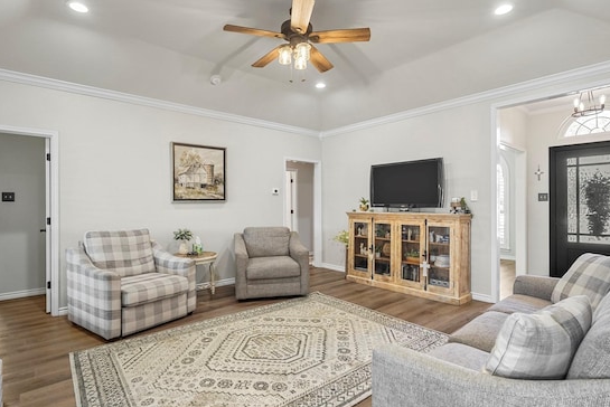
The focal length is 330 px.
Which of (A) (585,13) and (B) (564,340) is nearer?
(B) (564,340)

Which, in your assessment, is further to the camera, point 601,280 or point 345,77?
point 345,77

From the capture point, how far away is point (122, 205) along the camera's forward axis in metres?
3.98

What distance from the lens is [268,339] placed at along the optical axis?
9.55 ft

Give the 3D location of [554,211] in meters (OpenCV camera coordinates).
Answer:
(3.86, 0.13, 5.16)

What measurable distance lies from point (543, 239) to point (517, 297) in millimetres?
3338

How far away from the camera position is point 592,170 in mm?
4826

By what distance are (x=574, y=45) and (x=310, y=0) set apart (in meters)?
2.68

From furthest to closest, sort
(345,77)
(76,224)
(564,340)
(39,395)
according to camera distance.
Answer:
(345,77)
(76,224)
(39,395)
(564,340)

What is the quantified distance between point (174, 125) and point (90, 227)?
1.64 metres

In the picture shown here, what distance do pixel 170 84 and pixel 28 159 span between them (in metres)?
2.23

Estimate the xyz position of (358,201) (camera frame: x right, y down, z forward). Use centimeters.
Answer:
(89, -3, 552)

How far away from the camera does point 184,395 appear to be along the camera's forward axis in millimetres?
2092

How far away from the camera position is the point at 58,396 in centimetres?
207

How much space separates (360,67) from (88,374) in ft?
13.2

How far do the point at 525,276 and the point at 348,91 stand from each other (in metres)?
3.24

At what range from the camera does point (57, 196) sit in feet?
11.6

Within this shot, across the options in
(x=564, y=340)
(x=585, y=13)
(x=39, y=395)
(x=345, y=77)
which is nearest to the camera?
(x=564, y=340)

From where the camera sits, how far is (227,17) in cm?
290

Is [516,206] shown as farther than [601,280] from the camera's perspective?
Yes

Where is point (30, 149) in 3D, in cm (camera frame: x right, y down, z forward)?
(-365, -72, 431)

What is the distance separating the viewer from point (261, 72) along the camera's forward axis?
165 inches

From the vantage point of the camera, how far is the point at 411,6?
2757 millimetres
